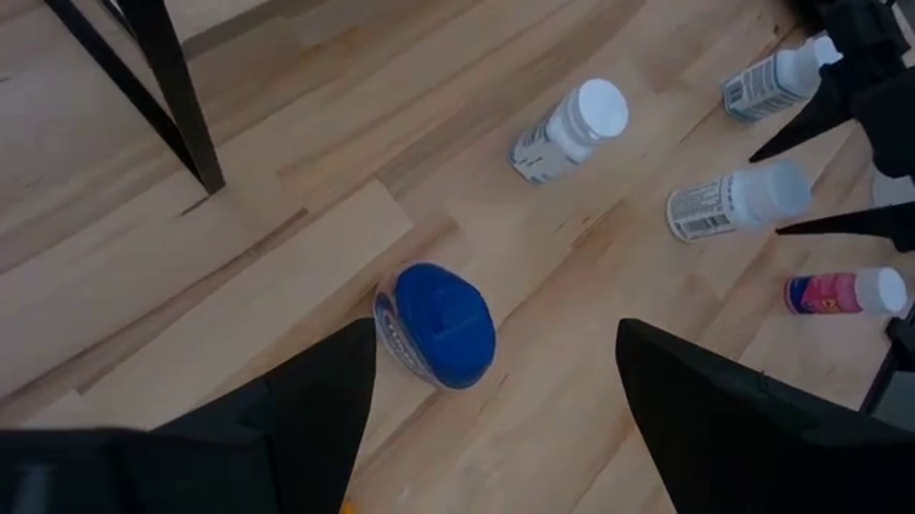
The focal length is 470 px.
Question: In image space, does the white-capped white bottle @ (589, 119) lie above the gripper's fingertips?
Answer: yes

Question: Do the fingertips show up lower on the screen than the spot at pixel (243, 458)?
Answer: no

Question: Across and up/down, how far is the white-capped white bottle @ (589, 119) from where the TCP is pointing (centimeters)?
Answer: right: 6.8cm, then up: 4.1cm

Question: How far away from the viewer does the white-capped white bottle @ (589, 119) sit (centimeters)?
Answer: about 28.4cm

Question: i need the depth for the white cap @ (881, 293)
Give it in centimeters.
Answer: about 38.2cm

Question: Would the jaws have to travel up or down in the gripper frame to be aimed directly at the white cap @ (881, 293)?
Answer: down

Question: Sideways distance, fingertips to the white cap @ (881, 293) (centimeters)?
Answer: right: 33.9cm

